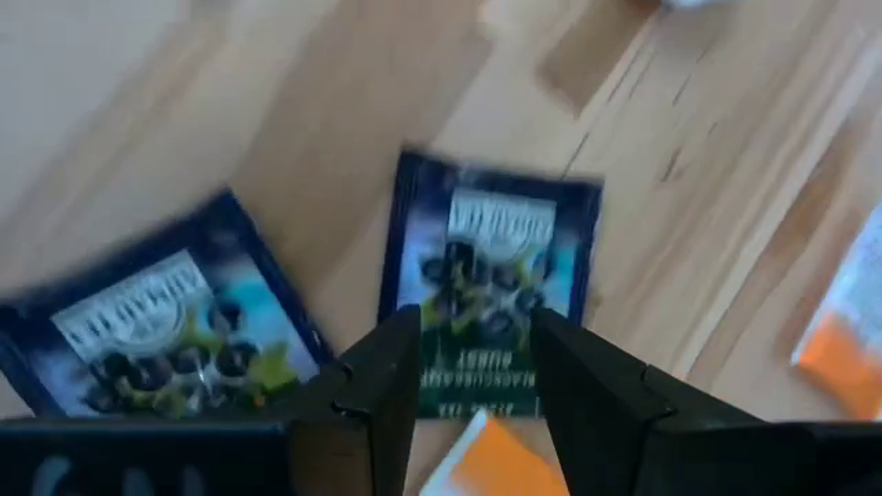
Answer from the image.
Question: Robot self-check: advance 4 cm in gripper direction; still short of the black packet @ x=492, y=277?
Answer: No.

